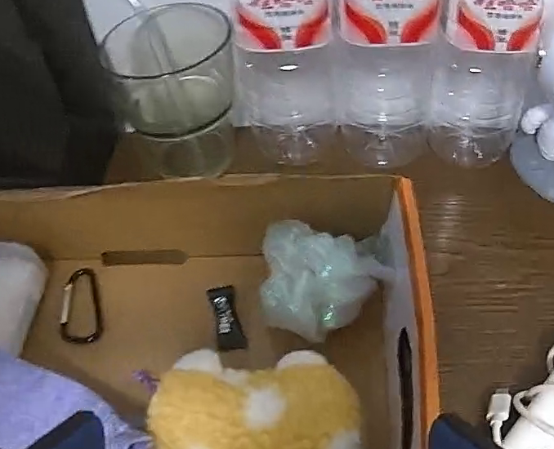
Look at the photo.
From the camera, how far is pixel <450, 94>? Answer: ~37.4cm
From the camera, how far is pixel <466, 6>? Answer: ~31.8cm
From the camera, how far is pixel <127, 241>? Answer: ~37.9cm
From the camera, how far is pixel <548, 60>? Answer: ~34.3cm
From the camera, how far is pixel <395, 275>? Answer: ~32.3cm
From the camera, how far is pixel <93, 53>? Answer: ~40.9cm
